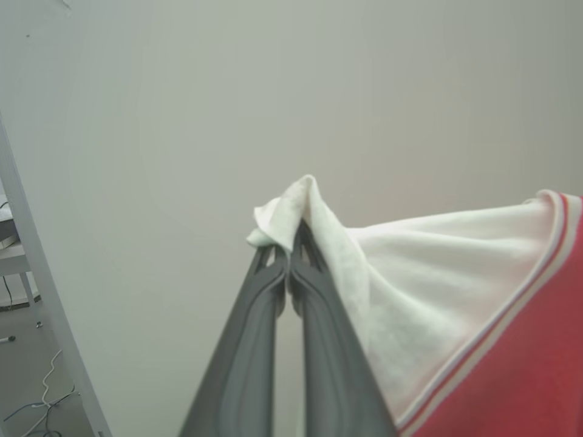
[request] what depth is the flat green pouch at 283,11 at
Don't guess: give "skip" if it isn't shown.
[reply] skip
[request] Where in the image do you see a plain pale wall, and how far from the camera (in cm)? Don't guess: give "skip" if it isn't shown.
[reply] 374,91, 39.1 cm
